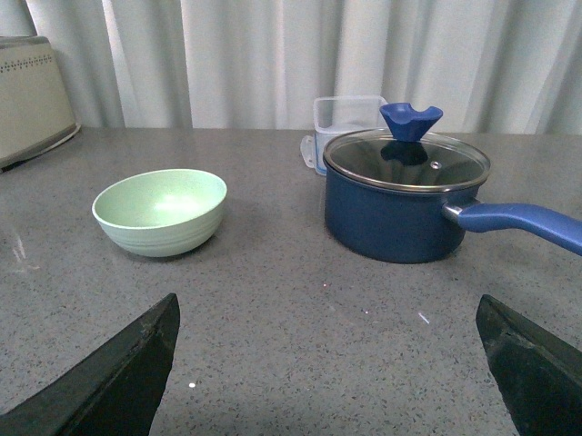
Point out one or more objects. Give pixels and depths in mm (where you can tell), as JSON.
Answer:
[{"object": "long handle", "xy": [523, 222], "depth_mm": 264}, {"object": "glass lid", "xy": [406, 176]}]

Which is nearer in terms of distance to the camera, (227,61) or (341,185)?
(341,185)

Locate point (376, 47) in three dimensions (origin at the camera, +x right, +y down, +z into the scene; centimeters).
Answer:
(15.8, -32.4, 66.5)

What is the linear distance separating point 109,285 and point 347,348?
8.86 inches

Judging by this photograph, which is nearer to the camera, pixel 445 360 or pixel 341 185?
pixel 445 360

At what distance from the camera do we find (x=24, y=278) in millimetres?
349

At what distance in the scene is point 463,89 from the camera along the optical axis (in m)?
0.702

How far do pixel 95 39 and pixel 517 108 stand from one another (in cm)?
86.2

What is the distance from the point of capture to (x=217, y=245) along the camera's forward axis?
0.391 m

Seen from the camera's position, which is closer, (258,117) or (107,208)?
(107,208)

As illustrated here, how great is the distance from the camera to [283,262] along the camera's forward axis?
36.5 centimetres

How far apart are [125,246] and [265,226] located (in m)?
0.153

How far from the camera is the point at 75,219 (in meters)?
0.447

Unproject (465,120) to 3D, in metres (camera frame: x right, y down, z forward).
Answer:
(0.360, -0.212, 0.745)

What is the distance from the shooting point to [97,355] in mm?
74

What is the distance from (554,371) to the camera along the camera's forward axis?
74 mm

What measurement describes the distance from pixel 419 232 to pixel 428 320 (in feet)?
0.271

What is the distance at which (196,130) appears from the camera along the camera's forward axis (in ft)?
2.521
